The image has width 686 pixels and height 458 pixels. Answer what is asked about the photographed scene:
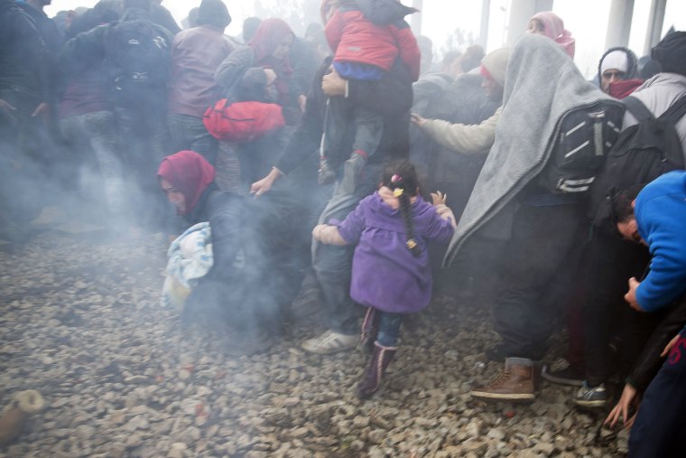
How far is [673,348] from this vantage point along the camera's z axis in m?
1.99

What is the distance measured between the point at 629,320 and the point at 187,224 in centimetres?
415

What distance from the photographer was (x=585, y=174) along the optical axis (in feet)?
8.57

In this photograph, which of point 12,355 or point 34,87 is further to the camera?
point 34,87

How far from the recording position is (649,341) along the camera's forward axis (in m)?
2.23

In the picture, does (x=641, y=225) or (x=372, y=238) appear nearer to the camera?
(x=641, y=225)

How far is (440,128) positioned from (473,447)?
2.18m

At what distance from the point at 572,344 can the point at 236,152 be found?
3763 mm

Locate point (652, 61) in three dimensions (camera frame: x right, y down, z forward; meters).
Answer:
(2.88, -1.56, 4.47)

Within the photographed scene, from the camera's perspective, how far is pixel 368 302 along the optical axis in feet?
10.4

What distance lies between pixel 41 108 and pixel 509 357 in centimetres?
595

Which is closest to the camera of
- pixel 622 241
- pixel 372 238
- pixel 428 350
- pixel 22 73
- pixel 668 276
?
pixel 668 276

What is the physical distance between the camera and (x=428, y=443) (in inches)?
110

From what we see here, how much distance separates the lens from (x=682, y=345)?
1931 mm

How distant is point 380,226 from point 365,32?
4.61 feet

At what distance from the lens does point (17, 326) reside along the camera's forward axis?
3943 millimetres

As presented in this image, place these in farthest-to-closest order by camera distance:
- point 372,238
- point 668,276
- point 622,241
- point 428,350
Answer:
point 428,350 → point 372,238 → point 622,241 → point 668,276

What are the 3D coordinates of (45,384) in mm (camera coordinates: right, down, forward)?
(-2020, 1054, 3256)

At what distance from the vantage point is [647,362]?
2219 mm

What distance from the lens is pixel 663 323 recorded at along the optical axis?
7.13ft

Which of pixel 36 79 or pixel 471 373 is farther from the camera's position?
pixel 36 79

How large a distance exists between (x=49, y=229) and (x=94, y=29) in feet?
8.15

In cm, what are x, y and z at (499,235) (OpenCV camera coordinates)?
(97, 4, 297)
